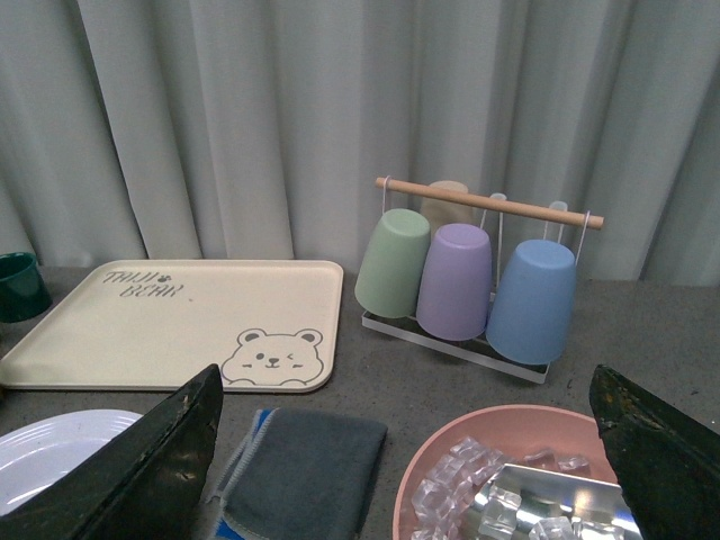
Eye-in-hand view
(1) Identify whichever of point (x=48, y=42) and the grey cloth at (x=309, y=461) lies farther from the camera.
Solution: Farther: point (x=48, y=42)
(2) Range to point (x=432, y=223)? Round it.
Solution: Roughly 0.55m.
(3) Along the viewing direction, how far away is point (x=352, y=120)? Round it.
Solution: Roughly 0.57m.
